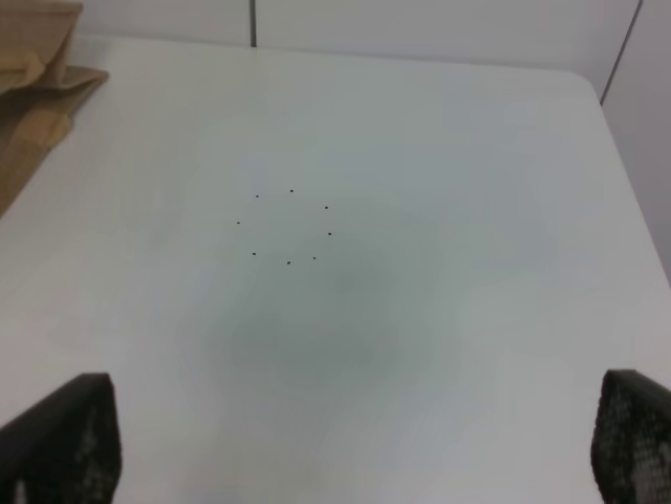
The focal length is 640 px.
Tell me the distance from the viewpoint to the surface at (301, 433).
~15.9 inches.
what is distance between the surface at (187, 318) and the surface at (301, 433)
~4.7 inches.
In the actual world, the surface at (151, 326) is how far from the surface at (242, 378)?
~3.1 inches.
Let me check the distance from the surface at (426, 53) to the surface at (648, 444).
~25.6 inches.
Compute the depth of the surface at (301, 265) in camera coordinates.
~19.5 inches.
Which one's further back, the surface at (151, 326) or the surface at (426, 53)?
The surface at (426, 53).
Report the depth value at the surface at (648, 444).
~4.1 inches.
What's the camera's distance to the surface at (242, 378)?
~16.8 inches.
